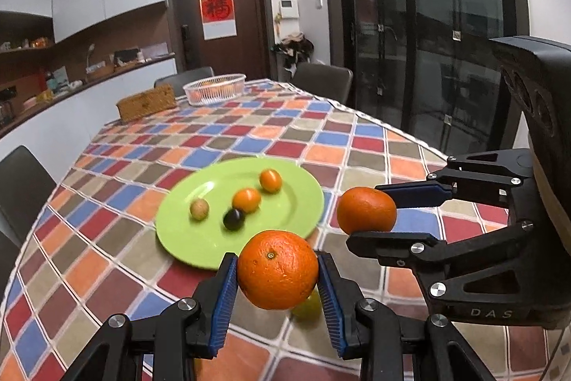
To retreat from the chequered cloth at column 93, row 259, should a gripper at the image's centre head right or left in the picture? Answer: right
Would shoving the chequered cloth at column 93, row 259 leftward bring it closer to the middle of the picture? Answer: no
